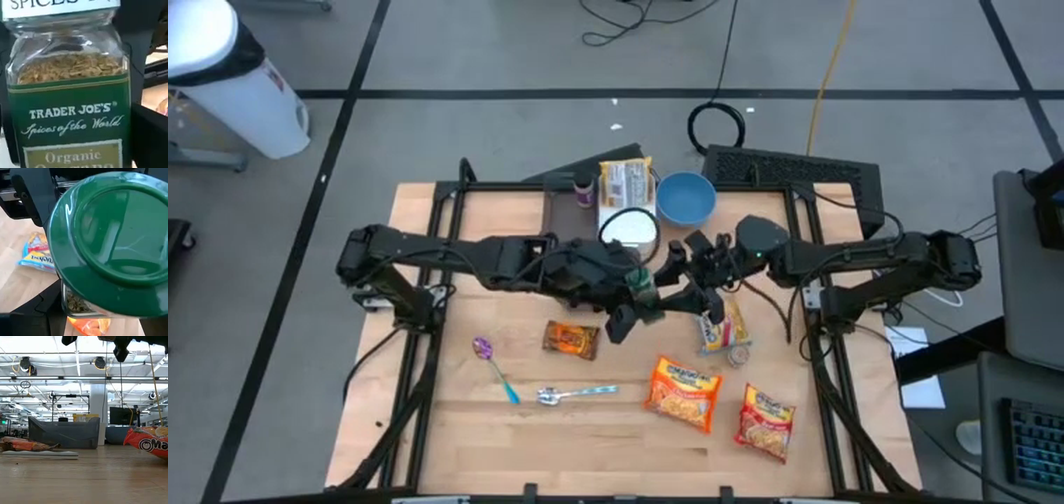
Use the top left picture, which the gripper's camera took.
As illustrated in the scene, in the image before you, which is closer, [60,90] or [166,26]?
[60,90]

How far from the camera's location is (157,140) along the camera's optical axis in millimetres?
87

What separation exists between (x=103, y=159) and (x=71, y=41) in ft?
0.138

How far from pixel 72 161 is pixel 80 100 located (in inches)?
0.87

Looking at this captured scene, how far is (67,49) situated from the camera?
0.284ft

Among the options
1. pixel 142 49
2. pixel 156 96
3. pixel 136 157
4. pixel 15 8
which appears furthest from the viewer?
pixel 156 96

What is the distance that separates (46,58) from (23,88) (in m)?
0.012

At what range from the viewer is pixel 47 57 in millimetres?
86

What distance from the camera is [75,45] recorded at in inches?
3.43

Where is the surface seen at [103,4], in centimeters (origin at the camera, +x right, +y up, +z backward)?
(0.6, 2.5, -8.4)

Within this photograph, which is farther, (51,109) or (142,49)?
(142,49)

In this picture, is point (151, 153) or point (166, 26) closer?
point (151, 153)

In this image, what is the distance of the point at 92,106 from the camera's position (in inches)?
3.52

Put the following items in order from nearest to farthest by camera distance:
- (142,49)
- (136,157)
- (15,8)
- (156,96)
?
(15,8)
(136,157)
(142,49)
(156,96)

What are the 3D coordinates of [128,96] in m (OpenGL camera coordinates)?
(0.014, -0.004, -0.093)

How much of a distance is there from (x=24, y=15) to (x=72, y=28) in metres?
0.016

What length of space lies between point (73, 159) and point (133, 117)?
27 mm

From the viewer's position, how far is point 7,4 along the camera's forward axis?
8.0 cm

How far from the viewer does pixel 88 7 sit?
82 millimetres

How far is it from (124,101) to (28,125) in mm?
33

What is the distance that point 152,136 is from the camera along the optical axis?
0.295 ft

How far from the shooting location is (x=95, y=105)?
8.9 centimetres

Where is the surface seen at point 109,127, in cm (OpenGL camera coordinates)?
(0.8, -1.5, -9.2)
